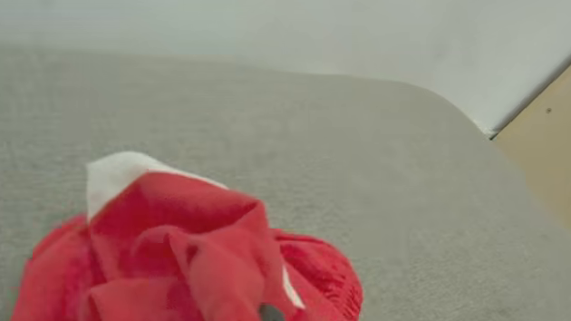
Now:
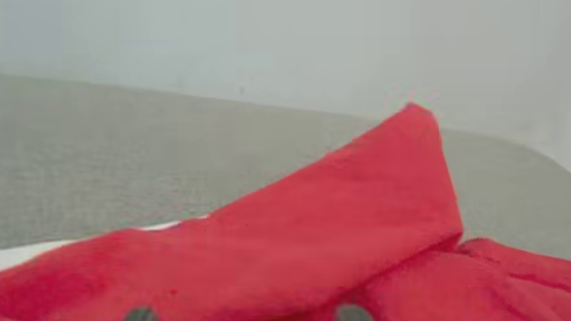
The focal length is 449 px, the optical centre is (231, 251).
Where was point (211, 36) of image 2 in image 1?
out of view
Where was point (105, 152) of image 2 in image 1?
out of view
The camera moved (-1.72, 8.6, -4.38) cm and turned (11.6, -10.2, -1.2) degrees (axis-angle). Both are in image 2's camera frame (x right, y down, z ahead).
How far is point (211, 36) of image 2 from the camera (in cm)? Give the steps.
In image 1: out of view, so can't triangulate
Depth ≈ 58.8 cm
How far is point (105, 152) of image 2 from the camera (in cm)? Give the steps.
In image 1: out of view, so can't triangulate
Depth ≈ 25.6 cm
